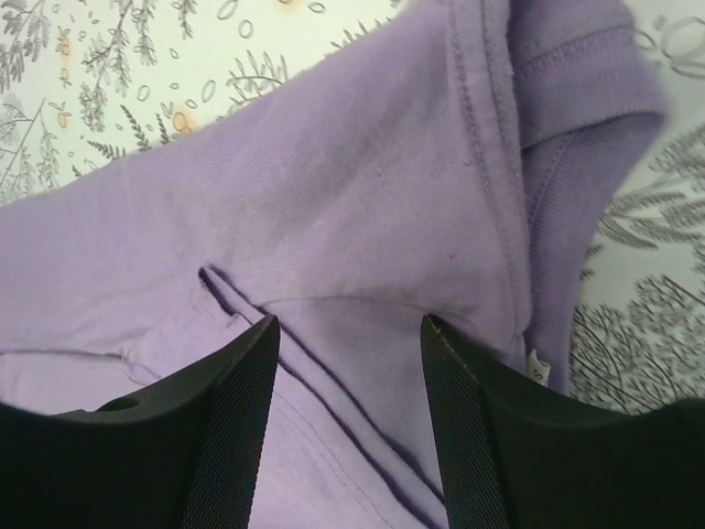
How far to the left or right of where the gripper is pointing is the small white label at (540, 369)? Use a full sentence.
Centering the tool tip on the small white label at (540, 369) calls for a sideways translation of 0.061 metres right.
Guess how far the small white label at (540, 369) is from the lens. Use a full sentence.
Along the camera's viewing axis, the small white label at (540, 369) is 0.137 metres out.
